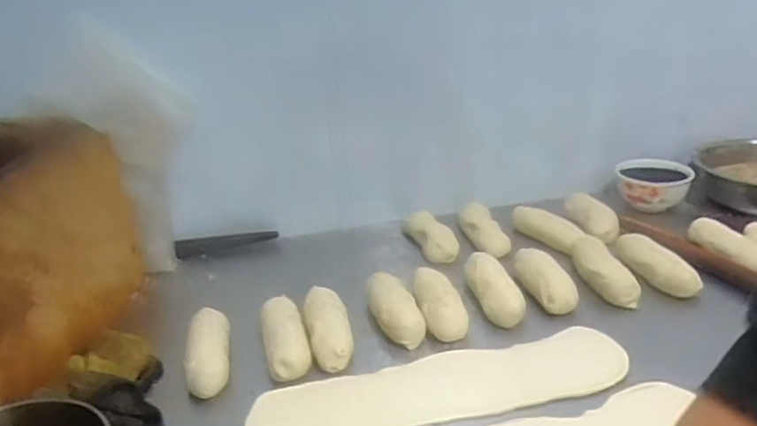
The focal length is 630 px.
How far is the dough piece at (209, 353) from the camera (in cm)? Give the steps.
Endpoints: (207, 307), (206, 399)
Real size ≈ 9.7 cm
Apparent size = sqrt((207 - 206)^2 + (399 - 307)^2) = 92 px
Distance from the camera = focal length * real size / apparent size = 630 * 9.7 / 92 = 66.4 cm
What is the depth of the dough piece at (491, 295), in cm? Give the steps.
Endpoints: (471, 254), (517, 324)
Real size ≈ 9.9 cm
Apparent size = sqrt((517 - 471)^2 + (324 - 254)^2) = 84 px
Distance from the camera = focal length * real size / apparent size = 630 * 9.9 / 84 = 74.2 cm
